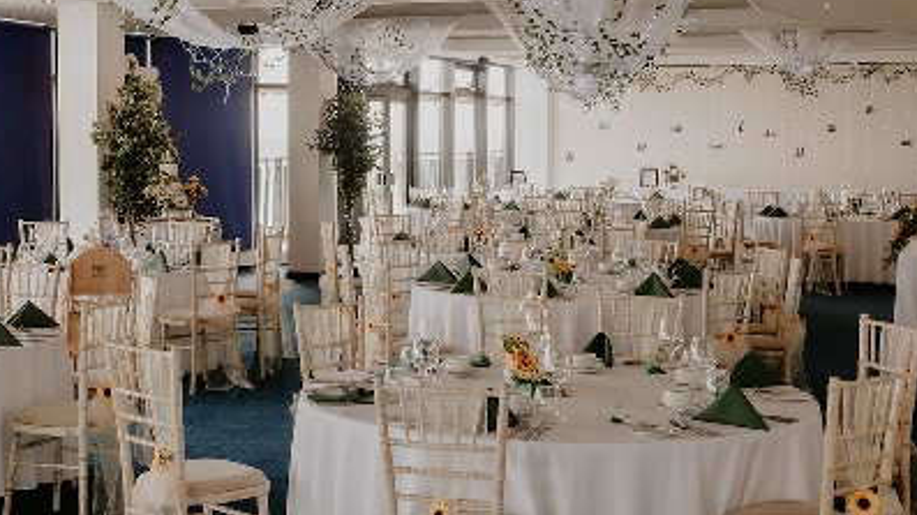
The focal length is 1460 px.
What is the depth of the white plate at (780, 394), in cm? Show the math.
Edges: (756, 393), (809, 393)
Actual size ~ 20.0 cm
Size in pixels = 809 - 756 = 53 px
Distance from the camera = focal length * actual size / size in pixels = 1460 * 20.0 / 53 = 550.9 cm
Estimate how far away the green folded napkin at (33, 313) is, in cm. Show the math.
Edges: (7, 321), (55, 321)
Actual size ~ 25.0 cm
Size in pixels = 55 - 7 = 48 px
Distance from the camera = focal length * actual size / size in pixels = 1460 * 25.0 / 48 = 760.4 cm
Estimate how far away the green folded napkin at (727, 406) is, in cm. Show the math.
Edges: (694, 416), (768, 427)
Actual size ~ 25.9 cm
Size in pixels = sqrt((768 - 694)**2 + (427 - 416)**2) = 75 px
Distance from the camera = focal length * actual size / size in pixels = 1460 * 25.9 / 75 = 504.2 cm
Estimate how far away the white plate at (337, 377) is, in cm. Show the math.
Edges: (312, 376), (371, 377)
Actual size ~ 23.7 cm
Size in pixels = sqrt((371 - 312)**2 + (377 - 376)**2) = 59 px
Distance from the camera = focal length * actual size / size in pixels = 1460 * 23.7 / 59 = 586.5 cm
